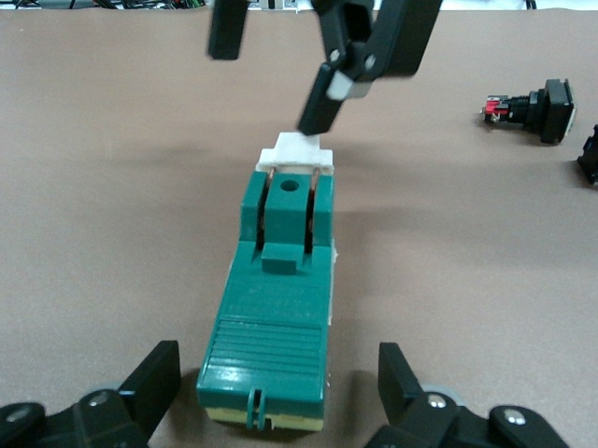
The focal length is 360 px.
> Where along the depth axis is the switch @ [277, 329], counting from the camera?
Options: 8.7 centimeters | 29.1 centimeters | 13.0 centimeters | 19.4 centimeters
13.0 centimeters
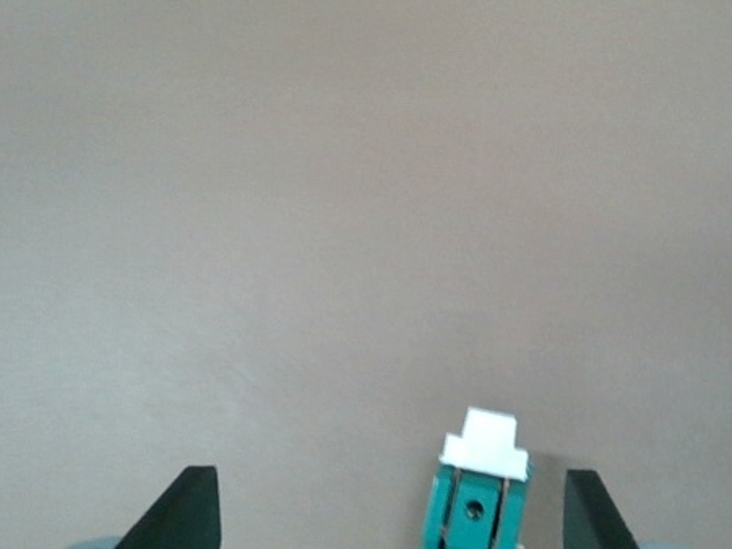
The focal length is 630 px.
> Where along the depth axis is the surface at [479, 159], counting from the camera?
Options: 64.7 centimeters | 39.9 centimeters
39.9 centimeters
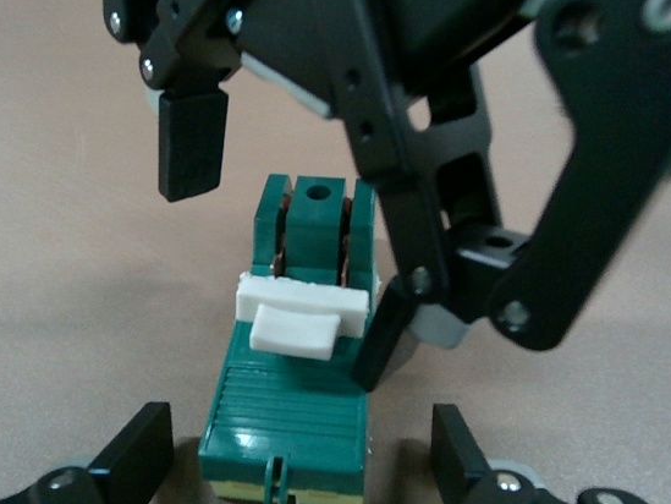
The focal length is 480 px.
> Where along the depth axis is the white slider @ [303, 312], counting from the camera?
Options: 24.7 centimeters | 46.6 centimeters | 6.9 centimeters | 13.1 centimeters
13.1 centimeters
